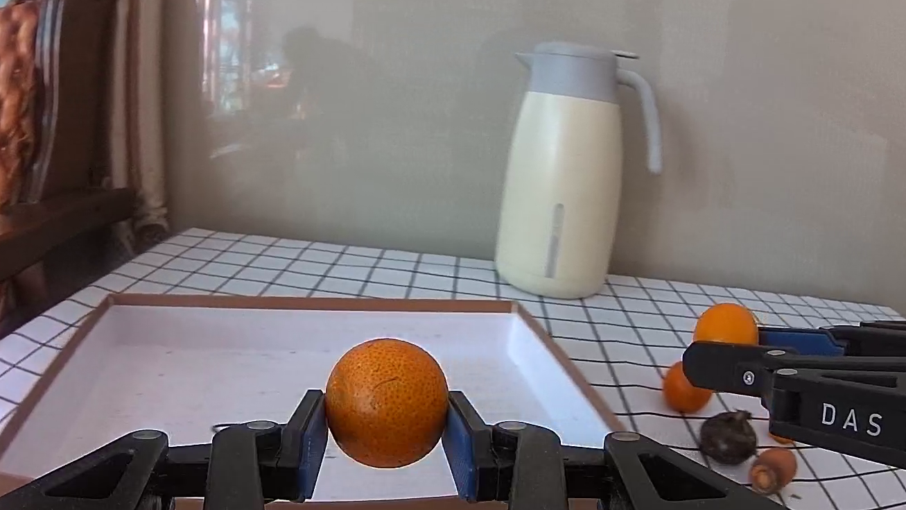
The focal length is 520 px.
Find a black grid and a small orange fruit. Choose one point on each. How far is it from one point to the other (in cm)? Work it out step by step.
Black grid: at (646, 332), depth ~ 47.4 cm
Small orange fruit: at (384, 392), depth ~ 13.2 cm
Gap in the image plane ~ 26.4 cm
Depth gap = 47.4 - 13.2 = 34.2 cm
Total distance = sqrt(gap in the image plane**2 + depth gap**2) = sqrt(26.4**2 + 34.2**2) = 43.2 cm
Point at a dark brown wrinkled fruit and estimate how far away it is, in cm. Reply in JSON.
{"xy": [726, 439], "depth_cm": 27.8}
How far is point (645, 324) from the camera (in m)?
0.496
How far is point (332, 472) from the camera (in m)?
0.280
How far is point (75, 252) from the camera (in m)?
0.580
